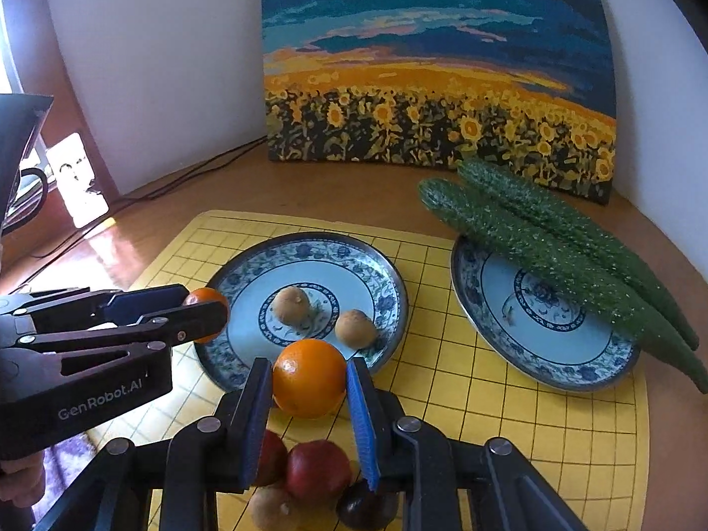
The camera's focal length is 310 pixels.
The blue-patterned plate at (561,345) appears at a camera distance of 15 cm.
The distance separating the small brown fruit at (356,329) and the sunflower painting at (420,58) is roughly 33 cm.
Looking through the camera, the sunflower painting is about 28 cm away.
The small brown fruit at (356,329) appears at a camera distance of 17 cm.
